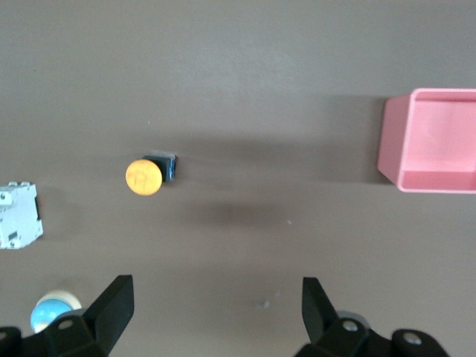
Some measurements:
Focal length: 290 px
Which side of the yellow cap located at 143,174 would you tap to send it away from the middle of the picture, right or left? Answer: right
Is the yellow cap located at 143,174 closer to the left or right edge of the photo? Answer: left
